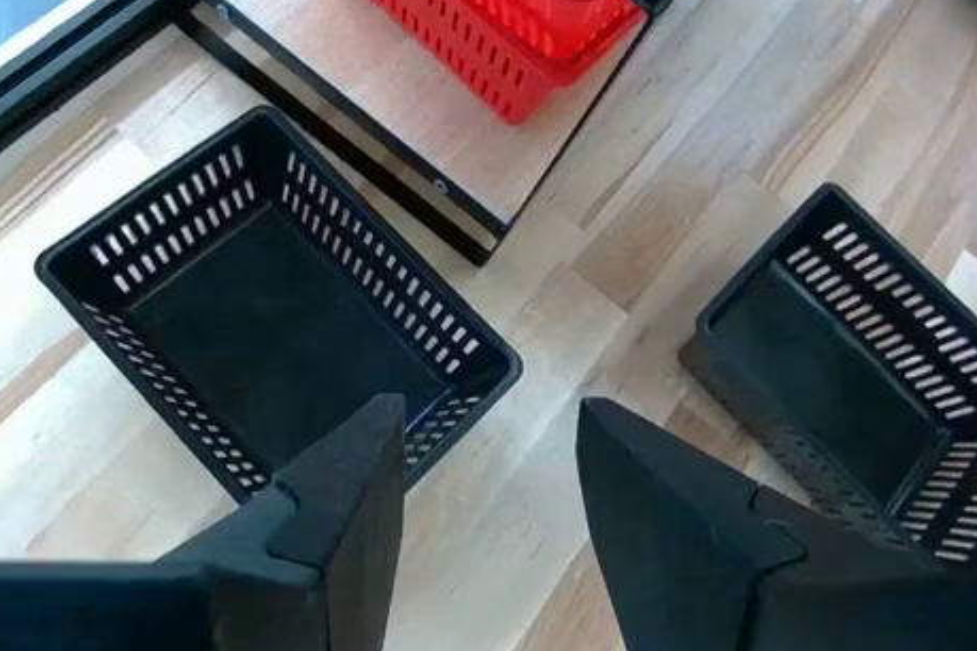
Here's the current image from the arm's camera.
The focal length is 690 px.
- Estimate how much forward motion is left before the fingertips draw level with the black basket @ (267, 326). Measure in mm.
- around 197 millimetres
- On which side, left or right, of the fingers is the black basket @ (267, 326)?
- left
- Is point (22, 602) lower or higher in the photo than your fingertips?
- lower
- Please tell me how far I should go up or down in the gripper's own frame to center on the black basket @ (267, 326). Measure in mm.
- down 59 millimetres
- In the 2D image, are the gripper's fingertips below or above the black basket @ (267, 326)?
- below
